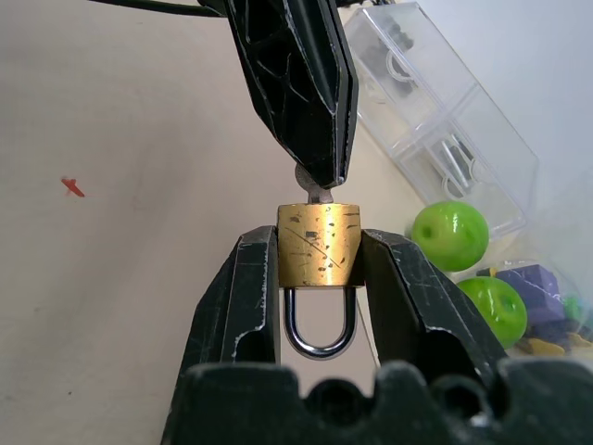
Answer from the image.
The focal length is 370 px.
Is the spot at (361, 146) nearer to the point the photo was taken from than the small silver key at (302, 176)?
no
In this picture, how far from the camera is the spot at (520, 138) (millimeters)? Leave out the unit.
534
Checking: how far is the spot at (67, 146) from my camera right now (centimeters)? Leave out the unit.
22.4
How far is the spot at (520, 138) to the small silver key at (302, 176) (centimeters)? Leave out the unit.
54.3
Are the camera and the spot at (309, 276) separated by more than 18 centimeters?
no
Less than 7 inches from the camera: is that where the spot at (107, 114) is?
no
